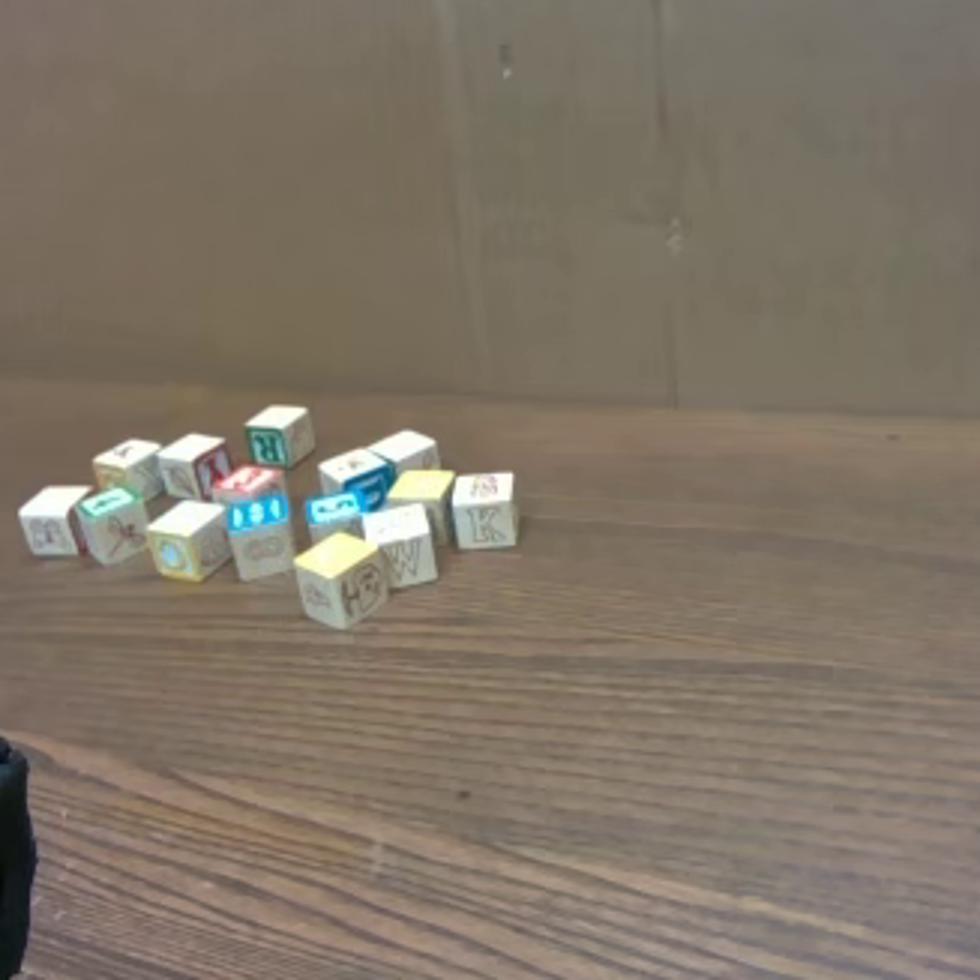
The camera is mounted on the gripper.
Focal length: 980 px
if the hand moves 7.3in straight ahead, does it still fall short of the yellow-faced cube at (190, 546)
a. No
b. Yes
b.
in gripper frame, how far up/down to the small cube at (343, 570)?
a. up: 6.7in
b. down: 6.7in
b.
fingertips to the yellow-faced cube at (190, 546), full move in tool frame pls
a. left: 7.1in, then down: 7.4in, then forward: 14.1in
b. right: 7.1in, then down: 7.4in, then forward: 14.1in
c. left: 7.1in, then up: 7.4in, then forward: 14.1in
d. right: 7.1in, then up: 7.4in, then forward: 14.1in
a.
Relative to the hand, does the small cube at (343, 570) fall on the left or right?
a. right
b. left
b.
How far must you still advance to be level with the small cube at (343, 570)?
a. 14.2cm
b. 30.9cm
b.
